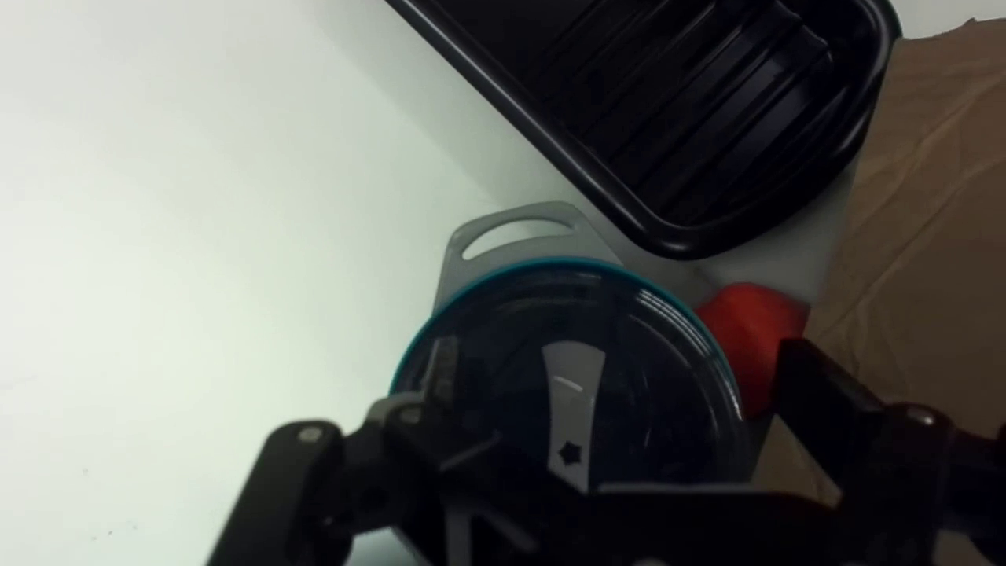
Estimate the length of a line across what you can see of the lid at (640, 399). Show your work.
Physical size ≈ 9.9 cm
Edges: (453, 300), (748, 457)
Size in pixels = √((748 - 453)² + (457 - 300)²) = 334 px
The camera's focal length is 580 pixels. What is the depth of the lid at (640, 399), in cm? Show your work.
Distance from the camera = focal length × physical size / size in pixels = 580 × 9.9 / 334 = 17.2 cm
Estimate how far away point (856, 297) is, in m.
0.178
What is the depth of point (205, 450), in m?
0.263
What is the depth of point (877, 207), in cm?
18.1
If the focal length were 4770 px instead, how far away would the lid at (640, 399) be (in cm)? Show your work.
Distance from the camera = focal length × physical size / size in pixels = 4770 × 9.9 / 334 = 141.4 cm
